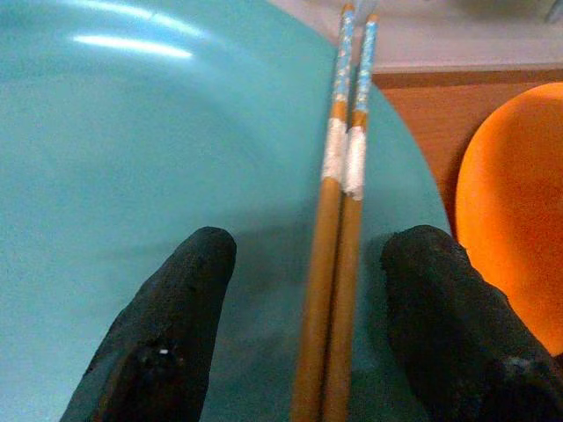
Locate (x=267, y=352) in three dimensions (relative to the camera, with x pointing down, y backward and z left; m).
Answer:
(0.039, -0.095, 0.003)

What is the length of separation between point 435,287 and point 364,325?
2.7 cm

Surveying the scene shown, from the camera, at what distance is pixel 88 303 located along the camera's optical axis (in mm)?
96

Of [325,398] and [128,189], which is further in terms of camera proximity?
[128,189]

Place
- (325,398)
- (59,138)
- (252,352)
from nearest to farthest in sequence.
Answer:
(325,398) → (252,352) → (59,138)

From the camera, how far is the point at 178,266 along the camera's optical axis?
0.077 m

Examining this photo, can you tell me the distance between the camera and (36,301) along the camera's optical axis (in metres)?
0.094

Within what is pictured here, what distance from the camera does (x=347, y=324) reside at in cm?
8.2

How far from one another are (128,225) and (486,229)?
13.0 cm

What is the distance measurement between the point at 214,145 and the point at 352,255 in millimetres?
65

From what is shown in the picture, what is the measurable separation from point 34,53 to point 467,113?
0.201 metres

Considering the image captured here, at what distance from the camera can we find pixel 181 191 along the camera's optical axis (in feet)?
0.381

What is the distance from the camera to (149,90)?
13.1cm

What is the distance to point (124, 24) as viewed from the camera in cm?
13.4

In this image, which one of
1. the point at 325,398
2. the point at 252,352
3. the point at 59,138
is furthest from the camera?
the point at 59,138

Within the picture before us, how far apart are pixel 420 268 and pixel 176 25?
0.409ft

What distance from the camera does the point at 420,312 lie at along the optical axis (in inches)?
2.95

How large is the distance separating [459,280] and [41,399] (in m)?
0.098

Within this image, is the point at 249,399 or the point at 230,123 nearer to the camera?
the point at 249,399

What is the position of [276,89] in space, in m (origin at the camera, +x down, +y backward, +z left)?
(-0.045, -0.134, 0.001)

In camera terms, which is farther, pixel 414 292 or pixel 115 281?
pixel 115 281

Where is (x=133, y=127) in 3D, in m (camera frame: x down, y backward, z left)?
(-0.028, -0.124, 0.051)

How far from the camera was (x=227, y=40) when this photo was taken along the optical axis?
0.451 ft
